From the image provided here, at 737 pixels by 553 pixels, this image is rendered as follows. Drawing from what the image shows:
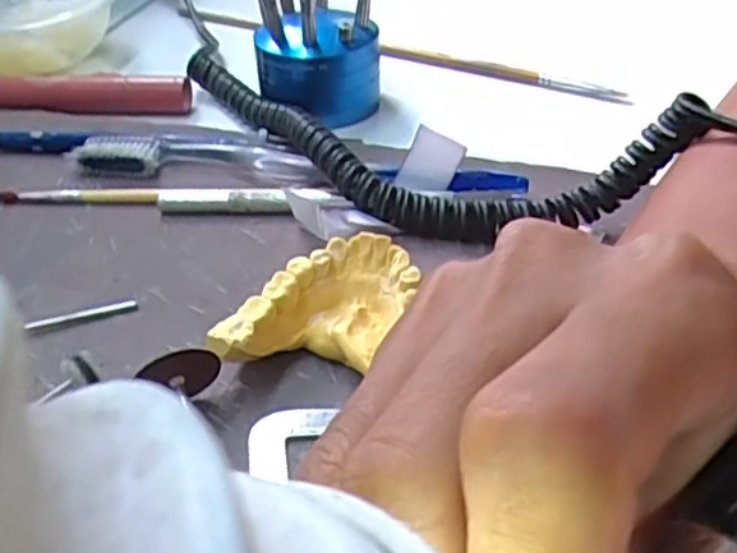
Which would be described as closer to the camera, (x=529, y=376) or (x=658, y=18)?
(x=529, y=376)

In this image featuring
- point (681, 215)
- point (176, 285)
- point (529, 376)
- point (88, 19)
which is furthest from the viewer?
point (88, 19)

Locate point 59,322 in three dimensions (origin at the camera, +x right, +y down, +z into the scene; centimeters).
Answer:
(-10.1, 1.5, 26.1)

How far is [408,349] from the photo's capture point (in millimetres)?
137

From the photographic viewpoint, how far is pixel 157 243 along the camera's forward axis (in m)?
0.299

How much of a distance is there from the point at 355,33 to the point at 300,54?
2.7 cm

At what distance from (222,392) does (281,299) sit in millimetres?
33

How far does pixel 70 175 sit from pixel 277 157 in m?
0.089

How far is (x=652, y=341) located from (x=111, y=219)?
25.1 cm

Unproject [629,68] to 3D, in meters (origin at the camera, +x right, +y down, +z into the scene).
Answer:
(0.228, -0.183, 0.709)

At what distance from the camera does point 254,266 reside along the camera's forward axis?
0.287 meters

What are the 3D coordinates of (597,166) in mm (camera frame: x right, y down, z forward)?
(226, -109, 801)

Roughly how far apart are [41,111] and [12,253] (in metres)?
0.118

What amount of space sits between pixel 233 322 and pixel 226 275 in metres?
0.053

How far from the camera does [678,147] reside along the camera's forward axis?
272 mm

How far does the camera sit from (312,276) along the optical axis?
248 millimetres

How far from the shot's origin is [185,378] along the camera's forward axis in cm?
22.5

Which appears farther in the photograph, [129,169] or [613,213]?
[129,169]

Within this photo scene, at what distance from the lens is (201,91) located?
40.0 centimetres

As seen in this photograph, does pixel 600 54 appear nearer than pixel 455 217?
No

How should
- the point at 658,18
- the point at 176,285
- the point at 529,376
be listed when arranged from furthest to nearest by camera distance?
1. the point at 658,18
2. the point at 176,285
3. the point at 529,376

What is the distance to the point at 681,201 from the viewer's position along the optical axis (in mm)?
238

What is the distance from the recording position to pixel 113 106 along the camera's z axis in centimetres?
38.8
